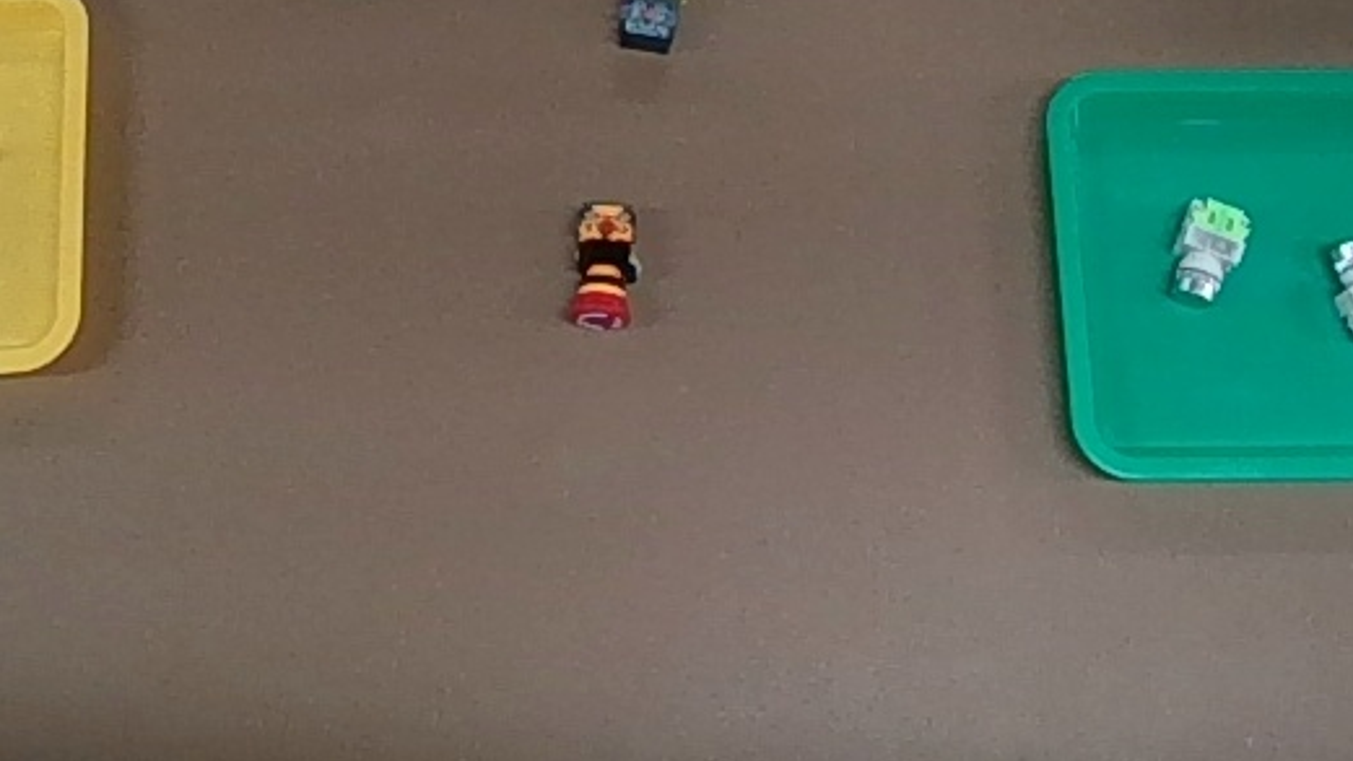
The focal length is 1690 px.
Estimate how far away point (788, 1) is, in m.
1.147
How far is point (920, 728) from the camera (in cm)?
99.6
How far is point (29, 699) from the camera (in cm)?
100.3
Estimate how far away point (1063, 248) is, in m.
1.068
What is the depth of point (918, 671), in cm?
100.7
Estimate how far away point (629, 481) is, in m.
1.042
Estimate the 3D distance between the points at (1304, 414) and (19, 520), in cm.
79.8
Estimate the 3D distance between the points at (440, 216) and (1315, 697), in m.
0.607
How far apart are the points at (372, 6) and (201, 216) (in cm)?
18.1
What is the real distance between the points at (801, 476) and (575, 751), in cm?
21.2
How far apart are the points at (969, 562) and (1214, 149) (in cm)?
31.8
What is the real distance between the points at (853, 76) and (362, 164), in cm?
33.0
